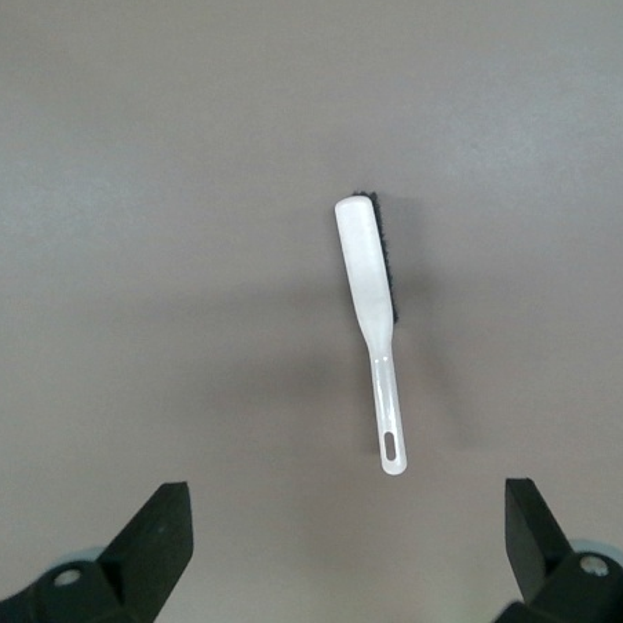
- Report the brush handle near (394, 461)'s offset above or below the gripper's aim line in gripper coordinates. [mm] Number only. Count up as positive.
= -145
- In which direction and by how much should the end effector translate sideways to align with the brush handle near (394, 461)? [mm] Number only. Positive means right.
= 25
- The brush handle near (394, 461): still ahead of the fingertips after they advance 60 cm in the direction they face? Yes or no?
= No
